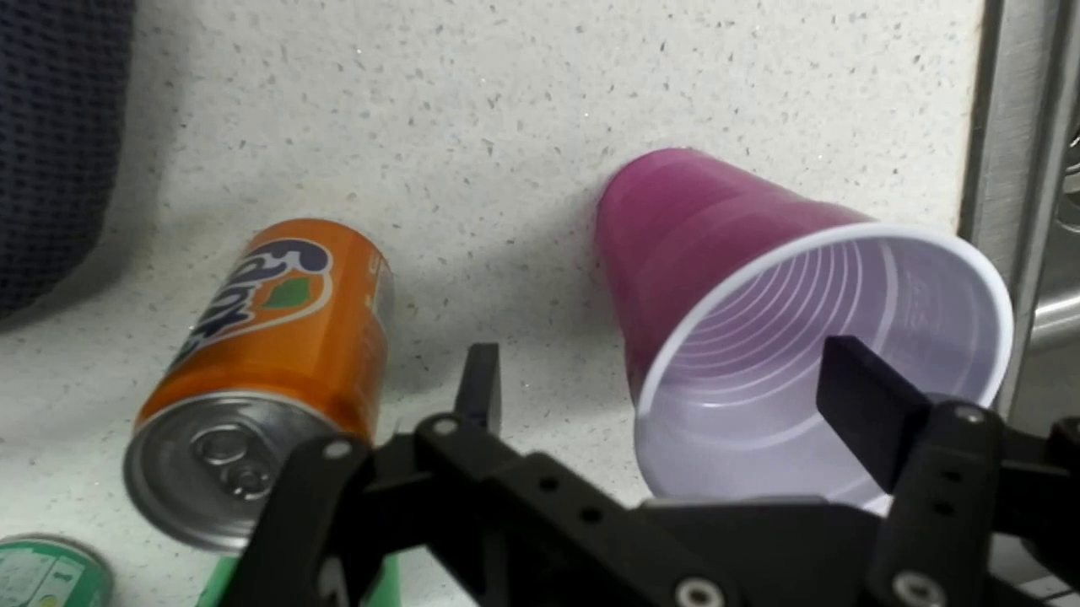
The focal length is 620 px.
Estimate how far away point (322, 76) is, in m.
0.203
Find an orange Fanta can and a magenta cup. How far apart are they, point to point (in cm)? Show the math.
Orange Fanta can: at (272, 384), depth ≈ 14.4 cm
Magenta cup: at (714, 241), depth ≈ 14.2 cm
Difference across the image ≈ 10.8 cm
Depth difference = 14.4 - 14.2 = 0.2 cm
Distance = √(difference across the image² + depth difference²) = √(10.8² + 0.2²) = 10.8 cm
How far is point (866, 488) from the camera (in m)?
0.164
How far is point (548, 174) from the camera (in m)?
0.232
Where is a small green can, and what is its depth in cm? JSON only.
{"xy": [54, 574], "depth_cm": 27.1}
